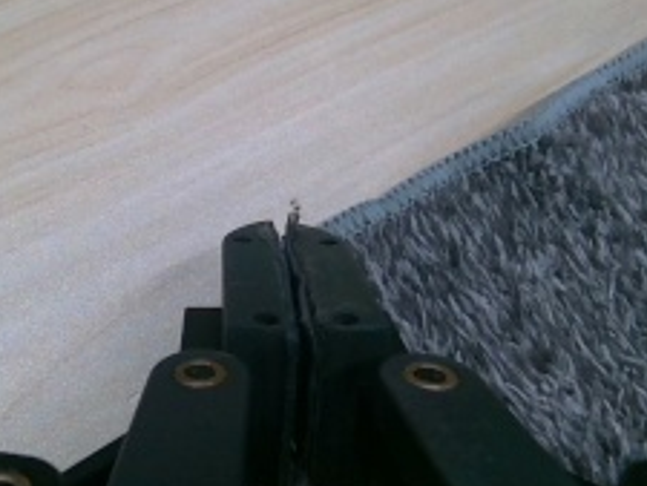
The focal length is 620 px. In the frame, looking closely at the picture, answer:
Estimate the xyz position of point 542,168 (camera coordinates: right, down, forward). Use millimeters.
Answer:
(42, -15, 131)

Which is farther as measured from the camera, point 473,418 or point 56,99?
point 56,99

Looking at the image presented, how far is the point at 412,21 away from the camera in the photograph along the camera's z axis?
158 mm

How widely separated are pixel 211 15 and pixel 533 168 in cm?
7.9

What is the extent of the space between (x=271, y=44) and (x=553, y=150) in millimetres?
65

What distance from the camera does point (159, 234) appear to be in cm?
11.7

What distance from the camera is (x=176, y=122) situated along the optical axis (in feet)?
0.424

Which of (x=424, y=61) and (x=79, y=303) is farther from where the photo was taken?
(x=424, y=61)

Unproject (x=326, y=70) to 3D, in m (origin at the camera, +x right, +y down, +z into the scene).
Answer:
(0.000, -0.040, 0.145)

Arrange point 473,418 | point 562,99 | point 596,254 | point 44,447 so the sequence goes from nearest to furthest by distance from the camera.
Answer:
point 473,418 → point 44,447 → point 596,254 → point 562,99

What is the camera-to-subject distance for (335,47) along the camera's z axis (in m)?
0.149

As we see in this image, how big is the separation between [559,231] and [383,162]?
0.036 meters

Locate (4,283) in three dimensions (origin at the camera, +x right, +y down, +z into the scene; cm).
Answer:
(-5.8, 0.7, 10.5)

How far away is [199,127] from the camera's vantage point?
5.11 inches

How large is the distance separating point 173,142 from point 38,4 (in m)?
0.050

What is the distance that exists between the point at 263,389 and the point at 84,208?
0.060 metres

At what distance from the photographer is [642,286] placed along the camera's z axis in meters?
0.116

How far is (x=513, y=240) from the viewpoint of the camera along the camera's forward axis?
0.118 metres

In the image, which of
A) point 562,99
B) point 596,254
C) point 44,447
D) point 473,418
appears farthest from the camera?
point 562,99

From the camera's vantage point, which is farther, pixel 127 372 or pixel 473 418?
pixel 127 372

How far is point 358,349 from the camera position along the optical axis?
0.249ft

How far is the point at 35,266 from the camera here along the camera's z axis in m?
0.108

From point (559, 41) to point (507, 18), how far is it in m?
0.014
